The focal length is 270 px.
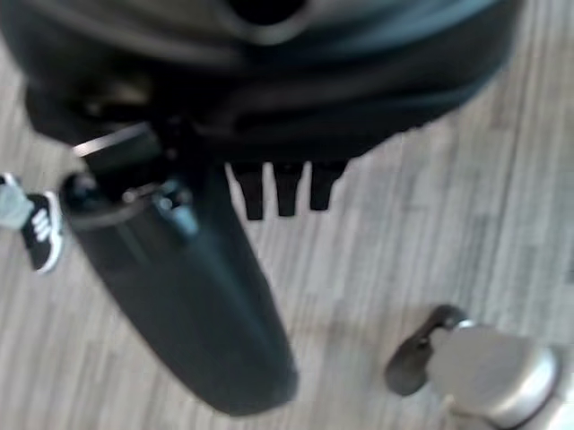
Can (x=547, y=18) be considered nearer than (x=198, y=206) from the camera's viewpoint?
No

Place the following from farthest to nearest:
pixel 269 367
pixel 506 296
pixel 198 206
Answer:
1. pixel 506 296
2. pixel 269 367
3. pixel 198 206

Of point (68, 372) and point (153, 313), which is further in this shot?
point (68, 372)

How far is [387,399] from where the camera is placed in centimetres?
52.1

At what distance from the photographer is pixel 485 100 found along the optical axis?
1.749 ft

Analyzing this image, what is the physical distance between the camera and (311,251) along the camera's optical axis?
24.19 inches

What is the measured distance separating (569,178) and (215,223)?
0.662 metres

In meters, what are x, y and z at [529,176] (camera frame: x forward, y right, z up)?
(0.494, 0.444, 0.085)

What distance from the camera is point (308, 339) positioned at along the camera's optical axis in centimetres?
58.9

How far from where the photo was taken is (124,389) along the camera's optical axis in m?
0.759

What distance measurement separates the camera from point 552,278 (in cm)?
46.5

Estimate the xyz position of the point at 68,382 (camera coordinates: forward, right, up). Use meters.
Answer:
(0.848, -0.684, -0.499)

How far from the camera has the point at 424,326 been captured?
0.518 m

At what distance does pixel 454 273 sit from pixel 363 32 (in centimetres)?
57.2

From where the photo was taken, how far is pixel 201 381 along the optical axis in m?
0.084

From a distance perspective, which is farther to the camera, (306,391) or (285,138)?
(306,391)

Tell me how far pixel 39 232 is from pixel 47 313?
1.090 feet

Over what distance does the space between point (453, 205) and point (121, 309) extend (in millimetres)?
593

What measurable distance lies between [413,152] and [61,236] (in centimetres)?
98.2

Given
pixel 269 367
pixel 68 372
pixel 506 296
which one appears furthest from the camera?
pixel 68 372

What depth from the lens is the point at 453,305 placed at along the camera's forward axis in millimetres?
509

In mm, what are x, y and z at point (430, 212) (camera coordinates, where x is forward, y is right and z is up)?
(542, 289, 22)

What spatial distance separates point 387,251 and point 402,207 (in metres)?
0.096
